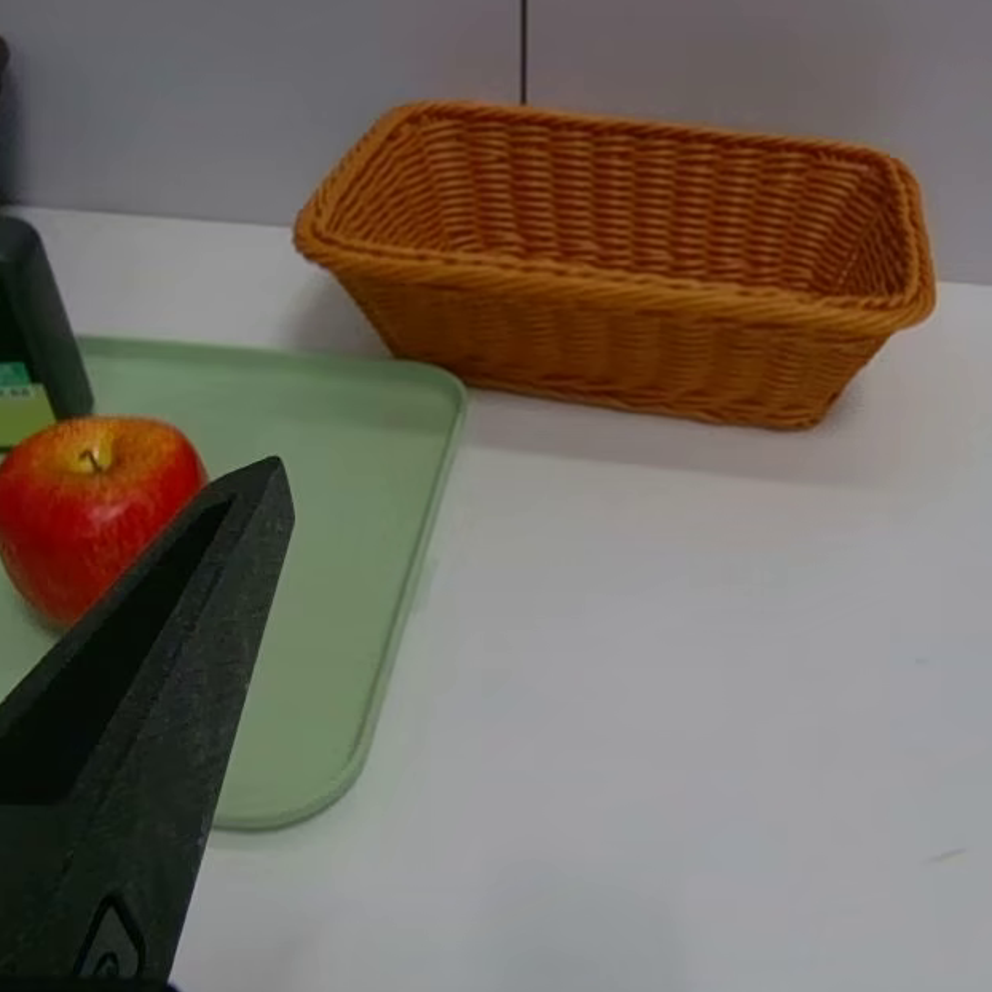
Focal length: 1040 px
Suppose a robot must pull the apple, not push it, so it lines up with the image centre. Which side of the apple should the gripper hold, left or right? Answer: Right.
With pixel columns counted from the left edge, is the apple's column minus the centre column positive or negative? Answer: Negative.
